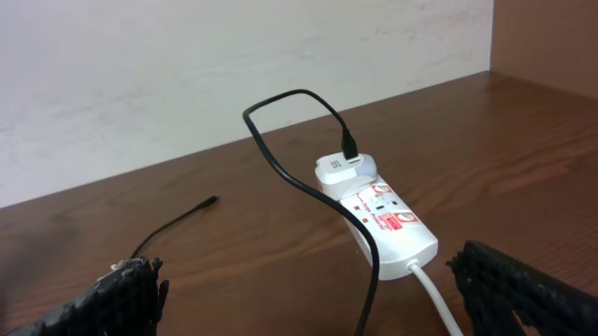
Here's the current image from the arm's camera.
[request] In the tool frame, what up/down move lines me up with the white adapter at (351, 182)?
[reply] 9 cm down
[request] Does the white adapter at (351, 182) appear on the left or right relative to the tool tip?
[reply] Right
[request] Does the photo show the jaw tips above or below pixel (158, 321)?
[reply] Above
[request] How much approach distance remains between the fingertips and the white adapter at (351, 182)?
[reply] 23 cm
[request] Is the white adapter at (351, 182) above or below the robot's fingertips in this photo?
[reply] Above
